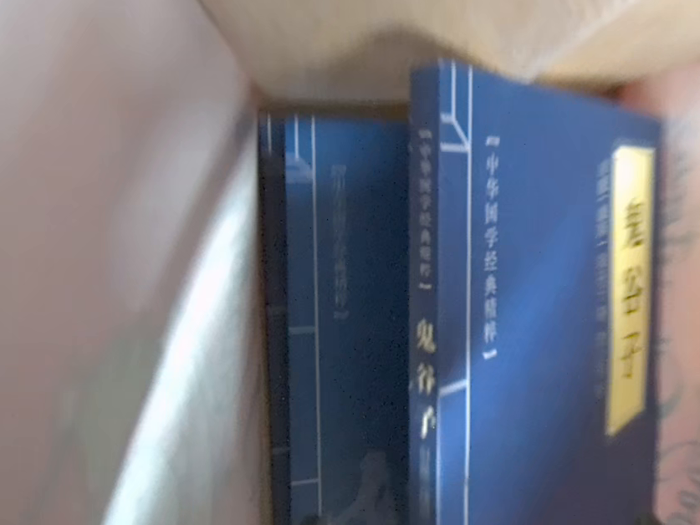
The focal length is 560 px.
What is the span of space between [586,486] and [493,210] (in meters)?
0.094

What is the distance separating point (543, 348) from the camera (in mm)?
138

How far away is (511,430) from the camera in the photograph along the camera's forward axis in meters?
0.132

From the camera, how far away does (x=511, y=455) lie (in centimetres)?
13.2

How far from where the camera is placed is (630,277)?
0.560 ft

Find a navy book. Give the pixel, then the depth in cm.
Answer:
(538, 330), 13.6 cm

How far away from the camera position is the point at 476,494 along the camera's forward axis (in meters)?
0.124

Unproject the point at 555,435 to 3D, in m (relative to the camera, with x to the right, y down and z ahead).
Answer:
(0.056, 0.044, 0.146)

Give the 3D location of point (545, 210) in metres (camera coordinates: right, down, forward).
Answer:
(0.049, -0.012, 0.133)

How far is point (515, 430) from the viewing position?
0.132 metres

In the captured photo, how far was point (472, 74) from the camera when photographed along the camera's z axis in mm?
105

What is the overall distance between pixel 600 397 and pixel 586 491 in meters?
0.026

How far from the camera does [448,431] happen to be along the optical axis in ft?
0.381

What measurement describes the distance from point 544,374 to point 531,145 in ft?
0.183
